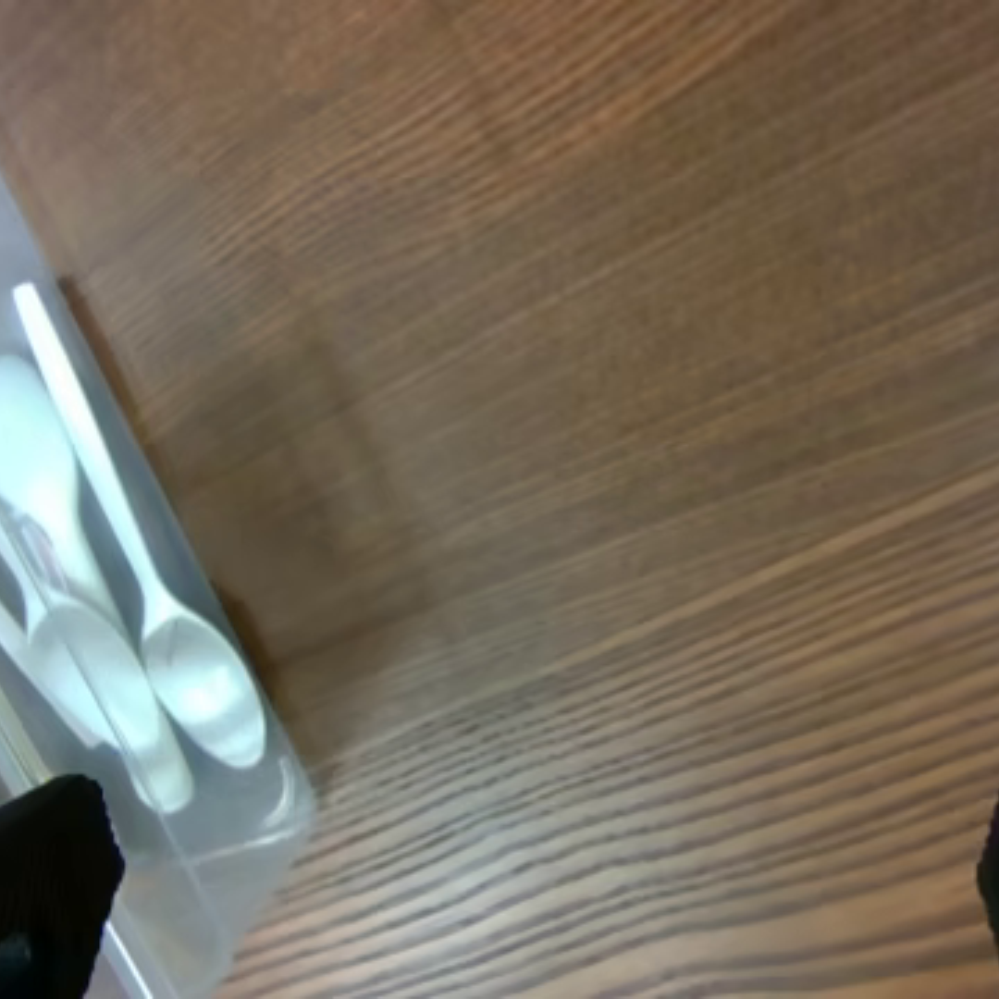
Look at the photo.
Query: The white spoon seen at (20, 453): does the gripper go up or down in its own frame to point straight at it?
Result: Go down.
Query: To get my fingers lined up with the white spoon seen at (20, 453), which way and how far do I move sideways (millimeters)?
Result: Maybe 172 mm left.
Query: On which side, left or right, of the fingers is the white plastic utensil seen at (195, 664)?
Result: The white plastic utensil seen at (195, 664)? left.
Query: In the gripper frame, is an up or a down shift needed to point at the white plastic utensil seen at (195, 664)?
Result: It's down in the gripper's frame.
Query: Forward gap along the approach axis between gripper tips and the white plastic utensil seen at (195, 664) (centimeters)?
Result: I'd say 17.3 cm.
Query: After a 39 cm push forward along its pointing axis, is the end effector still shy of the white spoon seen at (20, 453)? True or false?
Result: false
